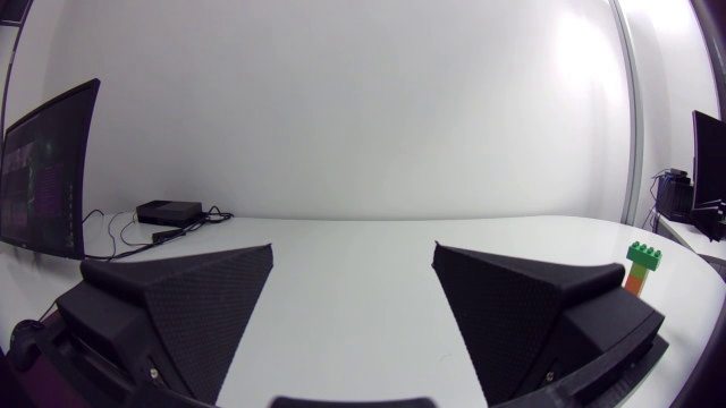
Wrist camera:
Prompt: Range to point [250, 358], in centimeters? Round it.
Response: Roughly 24 centimeters.

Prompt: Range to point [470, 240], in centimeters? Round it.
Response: Roughly 61 centimeters.

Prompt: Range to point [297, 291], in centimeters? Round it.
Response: Roughly 41 centimeters.

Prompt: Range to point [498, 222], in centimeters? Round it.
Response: Roughly 74 centimeters.

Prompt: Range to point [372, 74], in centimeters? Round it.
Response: Roughly 71 centimeters.

